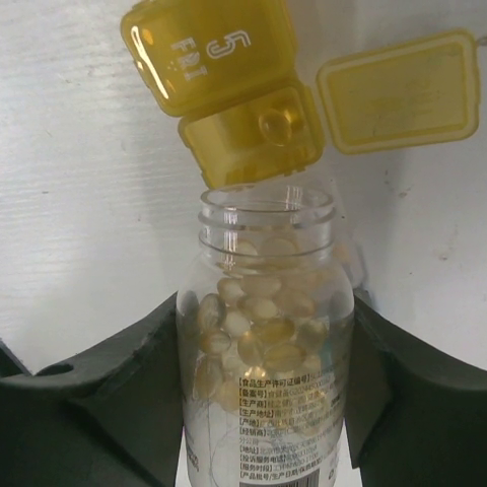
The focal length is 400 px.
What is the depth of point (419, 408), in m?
0.064
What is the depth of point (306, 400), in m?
0.099
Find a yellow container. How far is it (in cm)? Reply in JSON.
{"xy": [214, 61], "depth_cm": 10.3}
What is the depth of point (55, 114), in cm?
13.7
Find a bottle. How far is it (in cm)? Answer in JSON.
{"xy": [266, 298], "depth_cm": 9.3}
